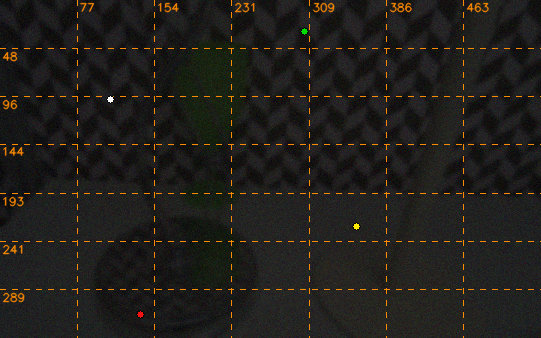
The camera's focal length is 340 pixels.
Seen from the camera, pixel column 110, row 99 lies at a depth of 18.4 in.
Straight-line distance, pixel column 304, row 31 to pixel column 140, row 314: 14.4 in.
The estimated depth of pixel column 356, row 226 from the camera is 17.6 in.
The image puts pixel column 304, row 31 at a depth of 17.9 in.
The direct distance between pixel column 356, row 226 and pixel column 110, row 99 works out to 14.6 in.
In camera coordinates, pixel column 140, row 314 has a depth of 10.3 in.
